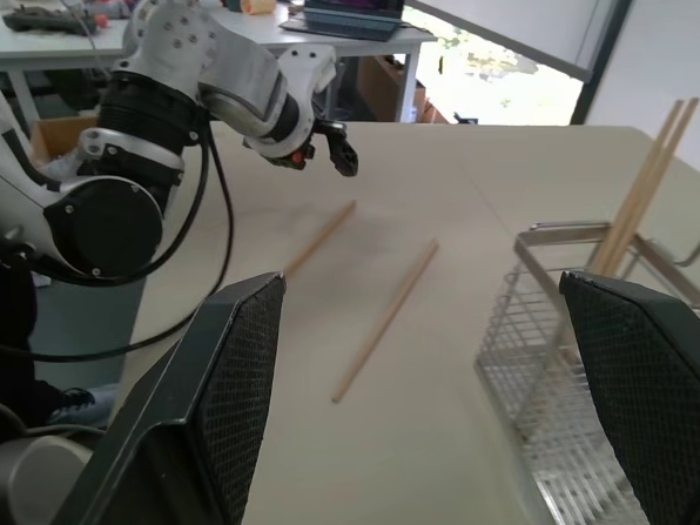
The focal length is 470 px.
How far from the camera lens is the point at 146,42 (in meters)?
0.286

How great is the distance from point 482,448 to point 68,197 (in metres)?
0.304

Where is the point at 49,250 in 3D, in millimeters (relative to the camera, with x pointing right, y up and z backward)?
(-170, 7, -261)

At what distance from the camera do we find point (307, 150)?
43.1cm

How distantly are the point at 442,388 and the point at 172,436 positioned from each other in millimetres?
325

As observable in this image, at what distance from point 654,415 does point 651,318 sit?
14mm

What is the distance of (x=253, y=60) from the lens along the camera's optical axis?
0.327m

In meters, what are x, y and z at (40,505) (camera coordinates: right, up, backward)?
(-0.246, -0.193, -0.369)

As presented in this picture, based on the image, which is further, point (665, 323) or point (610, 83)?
point (610, 83)

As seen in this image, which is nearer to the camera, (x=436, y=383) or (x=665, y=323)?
(x=665, y=323)

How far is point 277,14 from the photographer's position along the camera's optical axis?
1.367 meters

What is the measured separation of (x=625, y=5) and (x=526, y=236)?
1.060 meters

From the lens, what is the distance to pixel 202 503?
6.3 centimetres

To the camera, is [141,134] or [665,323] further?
[141,134]

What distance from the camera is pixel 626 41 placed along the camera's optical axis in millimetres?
1056

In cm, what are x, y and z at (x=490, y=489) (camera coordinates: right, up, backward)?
(9.1, -14.7, -30.0)

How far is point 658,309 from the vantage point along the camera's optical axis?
0.073 metres

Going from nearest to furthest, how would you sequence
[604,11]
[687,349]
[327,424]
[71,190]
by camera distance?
1. [687,349]
2. [71,190]
3. [327,424]
4. [604,11]

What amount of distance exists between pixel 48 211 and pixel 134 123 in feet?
0.247

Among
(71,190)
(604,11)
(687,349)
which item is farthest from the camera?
(604,11)

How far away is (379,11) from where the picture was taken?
4.338 feet

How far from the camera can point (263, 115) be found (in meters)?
0.346

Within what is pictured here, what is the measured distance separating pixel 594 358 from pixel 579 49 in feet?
4.190
